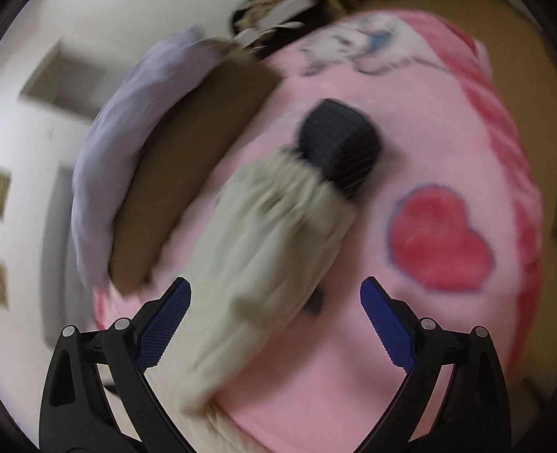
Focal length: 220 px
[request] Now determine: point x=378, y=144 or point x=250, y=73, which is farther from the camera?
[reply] Point x=250, y=73.
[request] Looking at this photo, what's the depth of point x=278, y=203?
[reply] 13.9 cm.
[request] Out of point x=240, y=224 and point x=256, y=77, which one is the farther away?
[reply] Point x=256, y=77.
